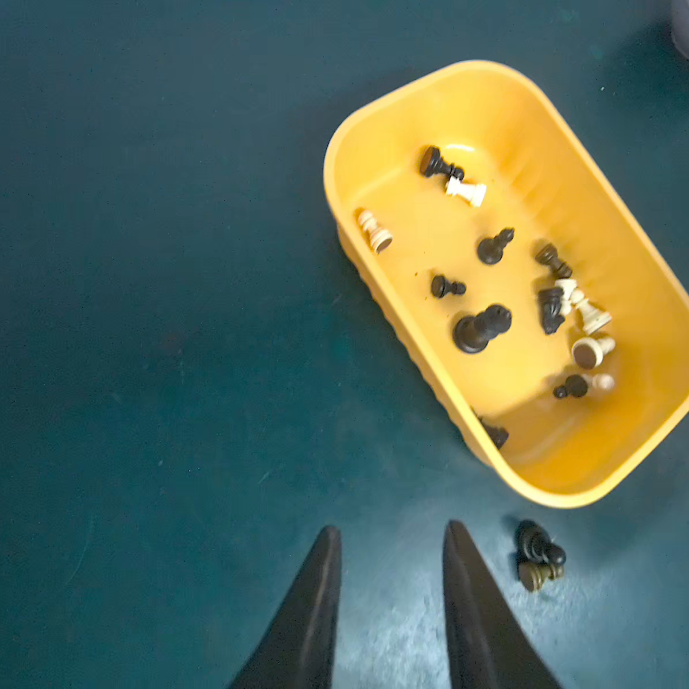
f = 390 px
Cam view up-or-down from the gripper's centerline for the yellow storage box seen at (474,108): up
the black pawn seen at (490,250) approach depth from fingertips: 215 millimeters
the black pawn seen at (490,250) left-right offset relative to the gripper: right 72 millimeters
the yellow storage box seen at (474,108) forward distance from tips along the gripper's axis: 249 millimeters
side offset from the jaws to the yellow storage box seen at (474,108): right 59 millimeters
